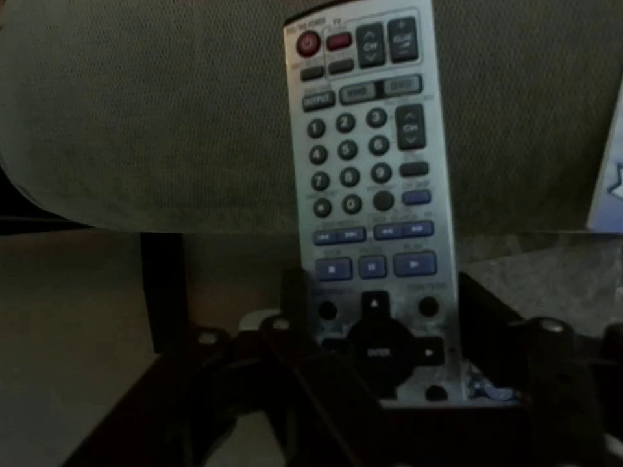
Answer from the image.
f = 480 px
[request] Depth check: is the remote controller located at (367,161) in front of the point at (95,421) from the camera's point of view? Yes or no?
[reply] Yes.
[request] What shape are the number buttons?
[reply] The number buttons are round.
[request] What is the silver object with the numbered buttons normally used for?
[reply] Controlling a TV or video player
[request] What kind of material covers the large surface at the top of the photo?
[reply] Woven fabric, like upholstery
